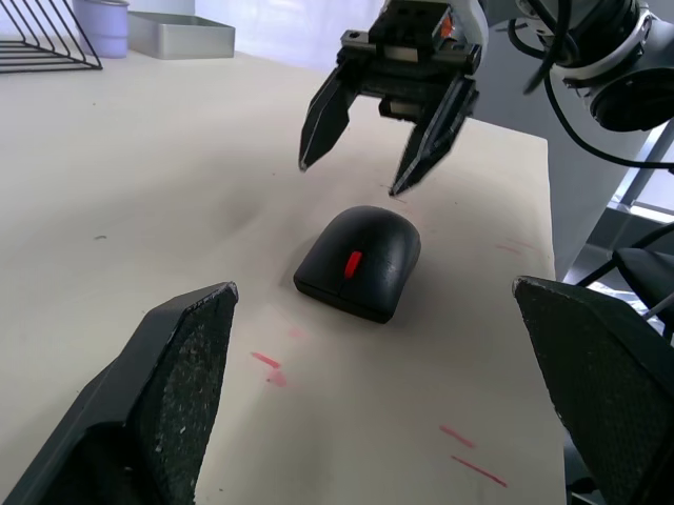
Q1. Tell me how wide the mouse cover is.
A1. 59 mm.

